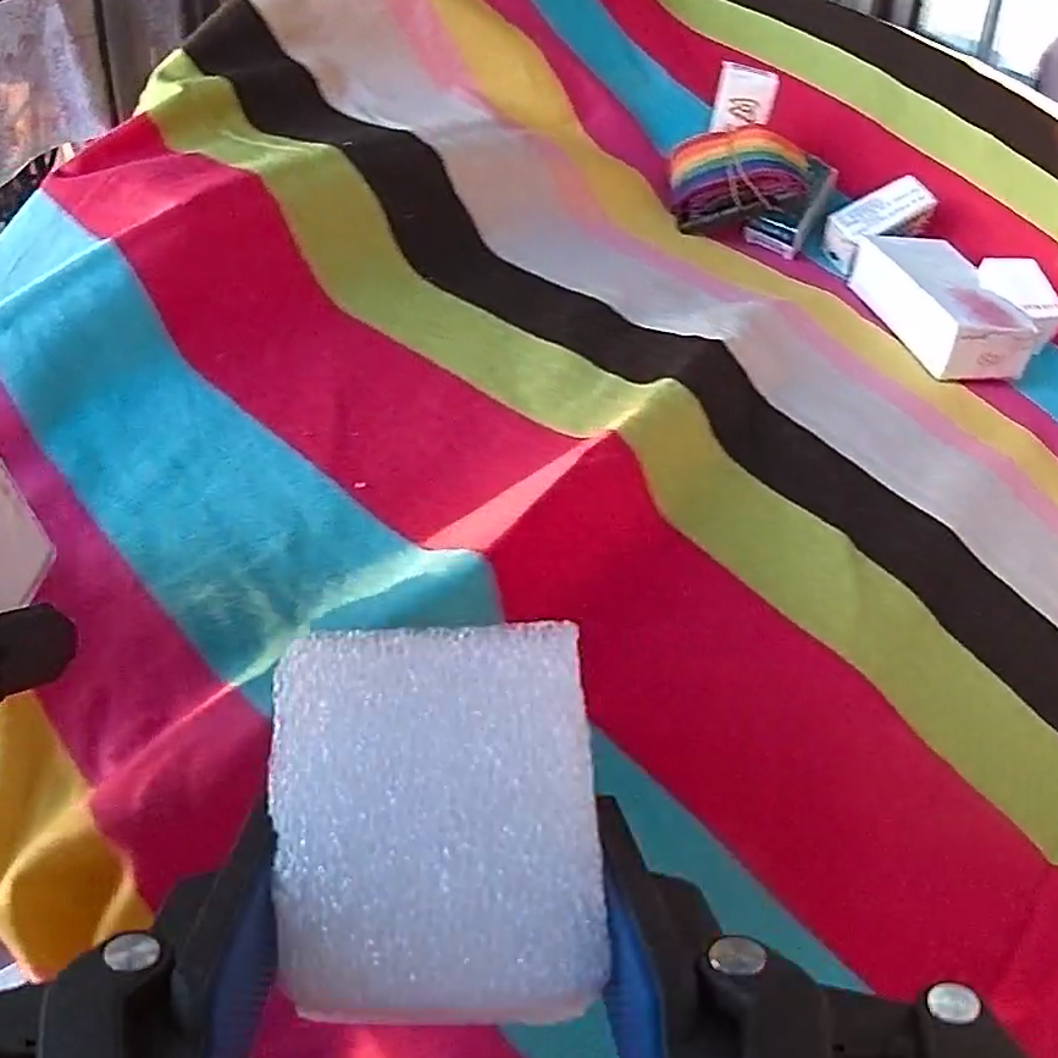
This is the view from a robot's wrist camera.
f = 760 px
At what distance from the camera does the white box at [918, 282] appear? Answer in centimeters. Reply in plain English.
The white box at [918, 282] is at a depth of 28.0 cm.

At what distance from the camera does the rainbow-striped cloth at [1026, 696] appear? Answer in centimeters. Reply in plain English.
The rainbow-striped cloth at [1026, 696] is at a depth of 18.2 cm.

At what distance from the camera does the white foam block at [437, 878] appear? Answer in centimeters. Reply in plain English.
The white foam block at [437, 878] is at a depth of 10.6 cm.

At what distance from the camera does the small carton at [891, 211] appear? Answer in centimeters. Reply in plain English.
The small carton at [891, 211] is at a depth of 31.8 cm.

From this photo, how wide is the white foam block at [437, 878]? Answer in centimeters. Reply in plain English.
The span of the white foam block at [437, 878] from edge to edge is 4.8 cm.

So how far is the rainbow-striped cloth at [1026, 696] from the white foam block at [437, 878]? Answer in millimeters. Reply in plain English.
distance from the rainbow-striped cloth at [1026, 696] to the white foam block at [437, 878] is roughly 202 mm

